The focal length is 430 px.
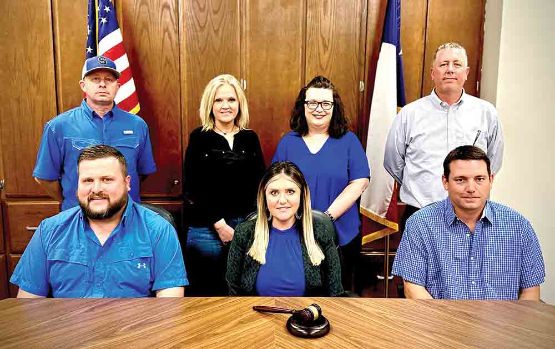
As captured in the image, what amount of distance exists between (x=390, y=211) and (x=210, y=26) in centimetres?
192

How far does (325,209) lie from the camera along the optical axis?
8.55ft

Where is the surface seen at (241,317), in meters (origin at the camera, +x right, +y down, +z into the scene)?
(-0.11, 0.45, 1.36)

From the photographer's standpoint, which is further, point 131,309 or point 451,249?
point 451,249

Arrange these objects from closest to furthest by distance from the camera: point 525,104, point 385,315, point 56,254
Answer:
1. point 385,315
2. point 56,254
3. point 525,104

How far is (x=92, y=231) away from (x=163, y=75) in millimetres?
1781

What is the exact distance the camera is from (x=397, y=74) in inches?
124

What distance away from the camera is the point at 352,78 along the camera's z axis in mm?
3289

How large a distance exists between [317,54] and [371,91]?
0.51 metres

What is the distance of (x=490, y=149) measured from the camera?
2.71 metres

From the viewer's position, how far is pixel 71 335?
123cm

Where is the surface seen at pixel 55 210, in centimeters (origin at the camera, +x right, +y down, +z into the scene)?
(-169, 28, 325)

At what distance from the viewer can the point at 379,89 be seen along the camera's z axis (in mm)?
3141

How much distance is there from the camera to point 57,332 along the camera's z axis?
1247mm

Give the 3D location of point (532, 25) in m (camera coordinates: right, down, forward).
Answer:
(1.86, -1.08, 3.10)

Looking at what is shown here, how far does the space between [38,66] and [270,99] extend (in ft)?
5.64

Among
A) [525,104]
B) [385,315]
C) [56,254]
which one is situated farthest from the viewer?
[525,104]

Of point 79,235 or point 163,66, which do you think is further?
point 163,66

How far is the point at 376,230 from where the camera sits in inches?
129

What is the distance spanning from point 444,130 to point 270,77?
1344 mm

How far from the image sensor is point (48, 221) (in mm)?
1699

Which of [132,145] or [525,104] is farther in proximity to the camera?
[525,104]

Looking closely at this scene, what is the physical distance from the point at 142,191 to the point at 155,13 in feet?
4.37
